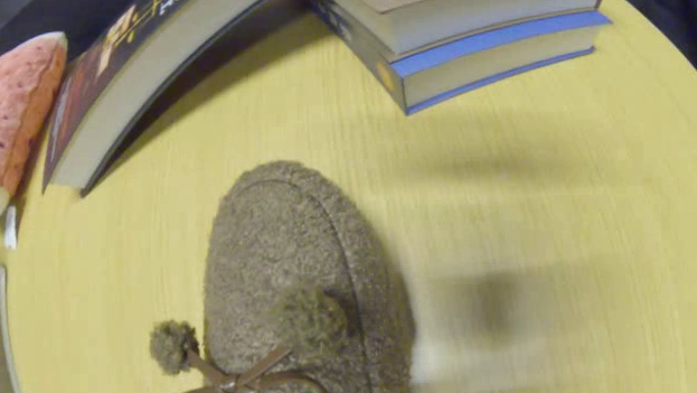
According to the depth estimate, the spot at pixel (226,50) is 28.3 centimeters from the camera.
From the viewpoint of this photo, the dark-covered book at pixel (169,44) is 18.2 centimeters away.
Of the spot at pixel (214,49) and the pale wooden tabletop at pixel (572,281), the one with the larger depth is the spot at pixel (214,49).
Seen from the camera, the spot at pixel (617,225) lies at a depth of 15.8 centimeters.
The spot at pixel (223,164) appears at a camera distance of 22.5 centimeters.
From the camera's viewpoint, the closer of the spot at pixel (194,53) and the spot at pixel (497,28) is the spot at pixel (497,28).
